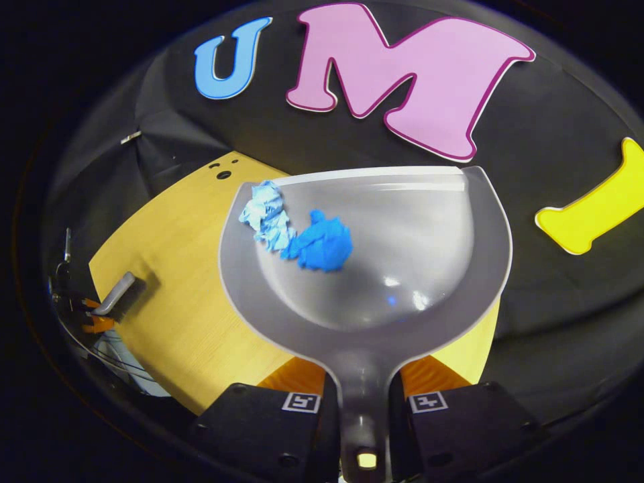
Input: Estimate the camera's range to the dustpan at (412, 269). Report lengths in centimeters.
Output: About 14.0 centimeters
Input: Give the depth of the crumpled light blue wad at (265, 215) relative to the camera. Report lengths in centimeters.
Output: About 17.1 centimeters
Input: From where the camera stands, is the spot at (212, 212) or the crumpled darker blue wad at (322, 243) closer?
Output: The crumpled darker blue wad at (322, 243)
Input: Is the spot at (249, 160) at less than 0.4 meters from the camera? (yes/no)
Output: No
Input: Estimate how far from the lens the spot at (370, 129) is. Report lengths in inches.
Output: About 12.4 inches
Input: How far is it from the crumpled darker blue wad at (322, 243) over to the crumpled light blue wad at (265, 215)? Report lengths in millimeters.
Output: About 54 millimeters
